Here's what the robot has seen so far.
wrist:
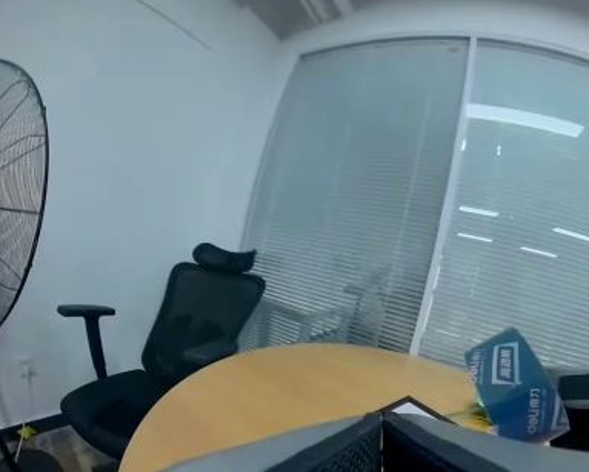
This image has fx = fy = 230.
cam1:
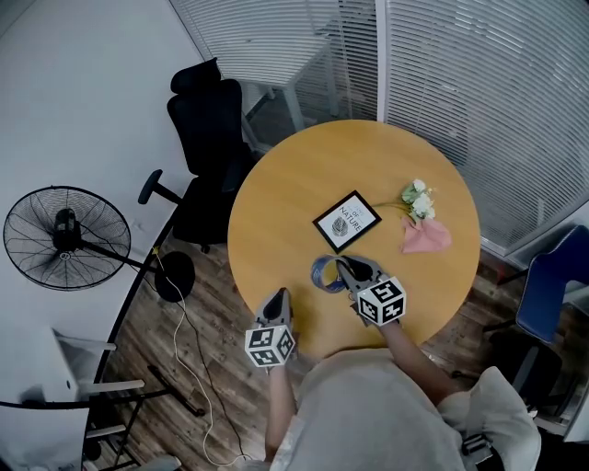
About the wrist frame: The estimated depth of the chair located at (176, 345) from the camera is 970 mm.
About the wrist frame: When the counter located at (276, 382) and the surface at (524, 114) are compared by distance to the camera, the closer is the counter located at (276, 382).
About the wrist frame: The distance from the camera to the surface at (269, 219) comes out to 1326 mm.
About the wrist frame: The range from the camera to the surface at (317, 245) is 1113 mm.
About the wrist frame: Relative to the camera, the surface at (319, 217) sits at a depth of 1137 mm.
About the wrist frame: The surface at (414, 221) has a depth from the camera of 862 mm.
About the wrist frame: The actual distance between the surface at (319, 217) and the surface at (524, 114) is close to 1037 mm.
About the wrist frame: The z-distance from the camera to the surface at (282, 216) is 1276 mm.
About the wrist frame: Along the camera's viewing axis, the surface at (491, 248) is 651 mm out.
